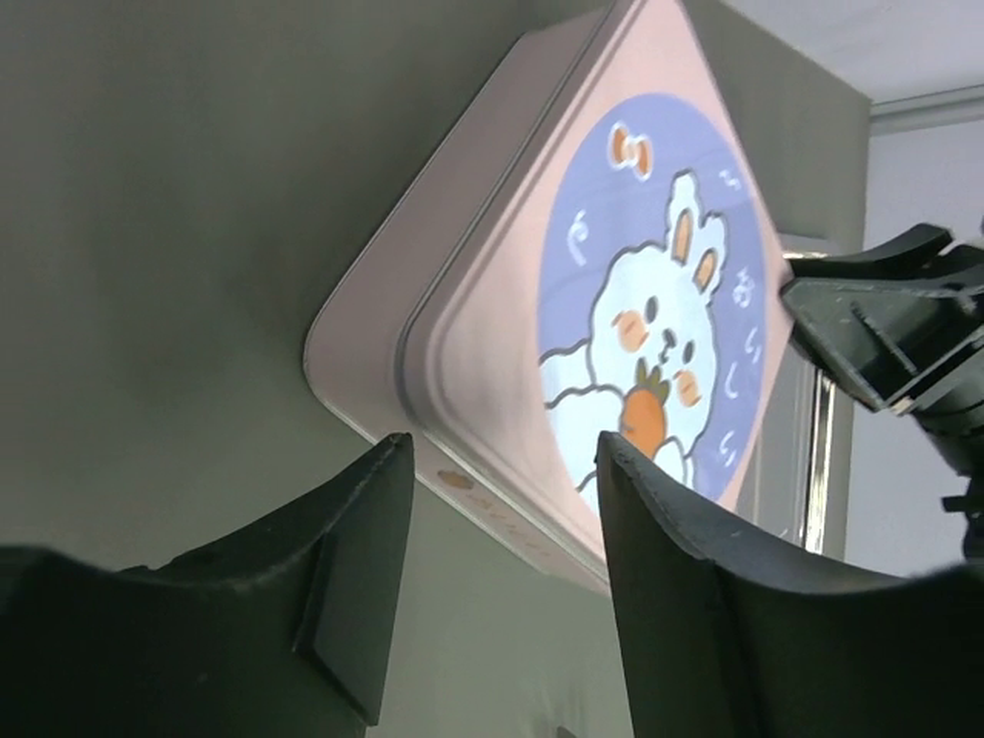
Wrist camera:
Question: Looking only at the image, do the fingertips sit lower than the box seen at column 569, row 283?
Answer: yes

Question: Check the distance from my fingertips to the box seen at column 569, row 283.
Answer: 0.054 m

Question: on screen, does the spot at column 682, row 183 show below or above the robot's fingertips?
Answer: above

